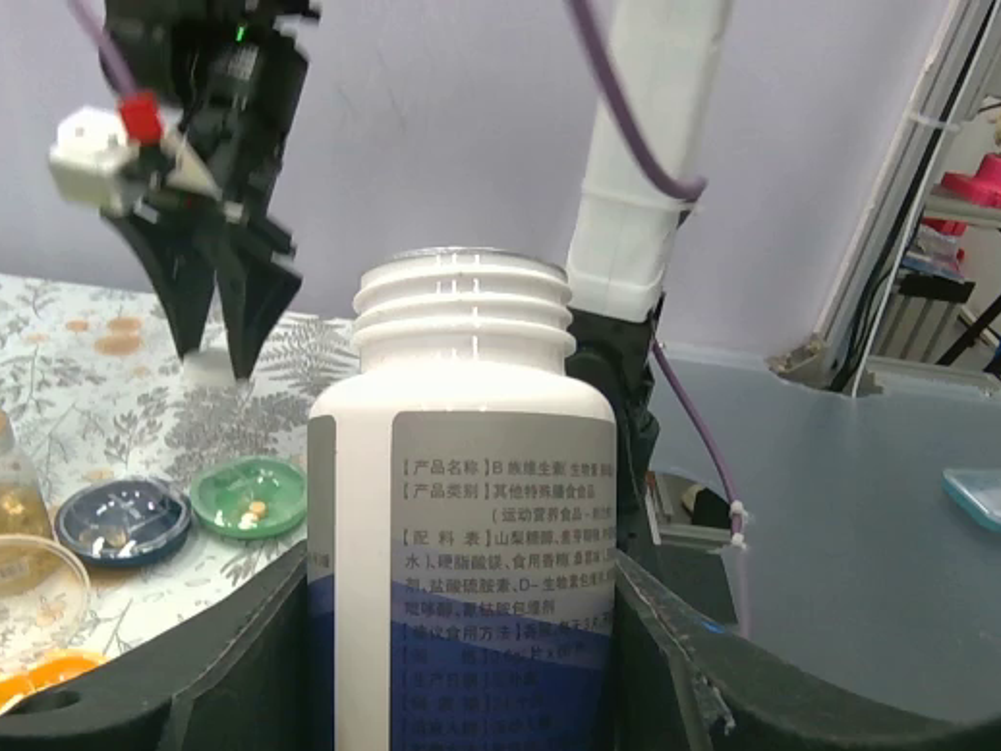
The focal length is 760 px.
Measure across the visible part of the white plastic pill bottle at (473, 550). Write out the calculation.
True size ~ 4.5 cm
Endpoints: (310, 550), (611, 550)
Size in pixels = 611 - 310 = 301 px
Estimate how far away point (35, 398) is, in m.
0.565
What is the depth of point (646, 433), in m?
0.486
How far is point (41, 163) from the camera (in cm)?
71.5
